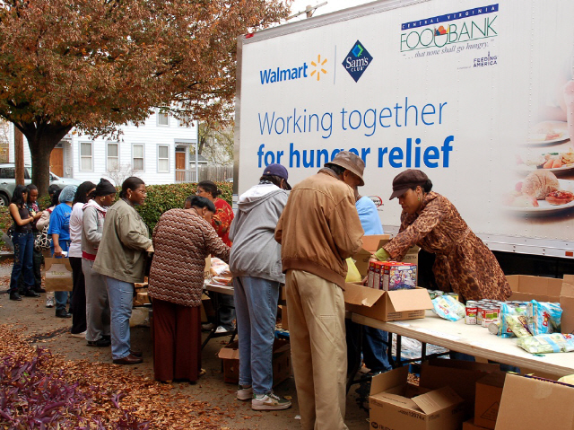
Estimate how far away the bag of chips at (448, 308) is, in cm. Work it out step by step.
Edge pixels: (434, 298), (463, 318)
Real size ≈ 23.5 cm
Apparent size = sqrt((463 - 434)^2 + (318 - 298)^2) = 35 px
Focal length ≈ 580 px
Distance = focal length * real size / apparent size = 580 * 23.5 / 35 = 389.4 cm
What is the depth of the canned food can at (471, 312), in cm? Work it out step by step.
Edge pixels: (471, 300), (470, 324)
Real size ≈ 15.2 cm
Apparent size = sqrt((471 - 470)^2 + (324 - 300)^2) = 24 px
Distance = focal length * real size / apparent size = 580 * 15.2 / 24 = 367.3 cm
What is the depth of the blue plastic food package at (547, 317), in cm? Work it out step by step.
Edge pixels: (534, 299), (534, 335)
Real size ≈ 20.7 cm
Apparent size = 335 - 299 = 36 px
Distance = focal length * real size / apparent size = 580 * 20.7 / 36 = 333.5 cm
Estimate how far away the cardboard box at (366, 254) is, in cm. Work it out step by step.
Edge pixels: (390, 235), (361, 277)
Real size ≈ 39.5 cm
Apparent size = sqrt((390 - 361)^2 + (277 - 235)^2) = 51 px
Distance = focal length * real size / apparent size = 580 * 39.5 / 51 = 449.2 cm
